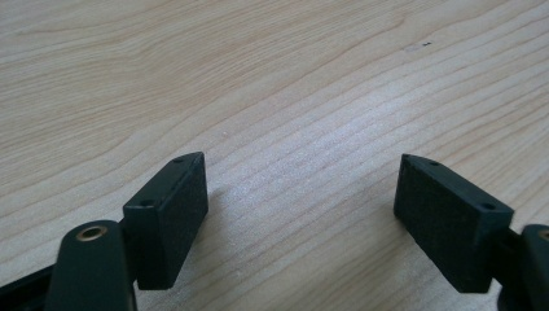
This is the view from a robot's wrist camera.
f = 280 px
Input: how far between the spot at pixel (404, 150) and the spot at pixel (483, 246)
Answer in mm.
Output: Roughly 94mm
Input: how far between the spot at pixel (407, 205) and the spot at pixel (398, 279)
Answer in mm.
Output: Roughly 51mm
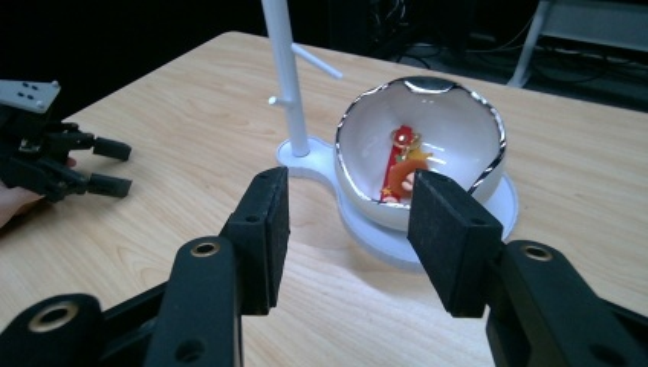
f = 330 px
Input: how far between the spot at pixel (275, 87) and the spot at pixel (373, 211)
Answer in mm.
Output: Roughly 335mm
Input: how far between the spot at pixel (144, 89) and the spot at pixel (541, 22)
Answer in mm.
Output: Roughly 1482mm
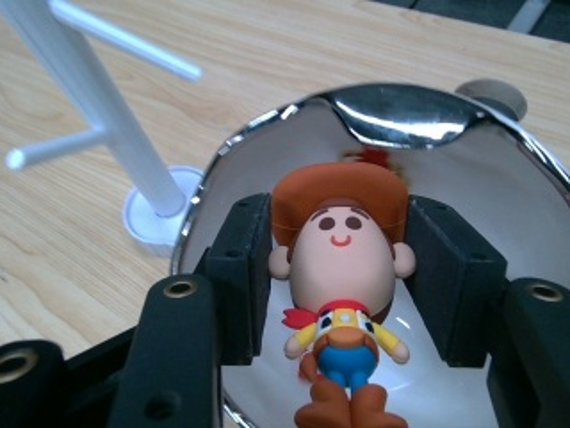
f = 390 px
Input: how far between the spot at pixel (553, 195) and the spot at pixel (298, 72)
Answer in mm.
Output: Roughly 238mm
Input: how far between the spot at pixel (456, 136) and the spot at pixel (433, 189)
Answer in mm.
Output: Roughly 58mm
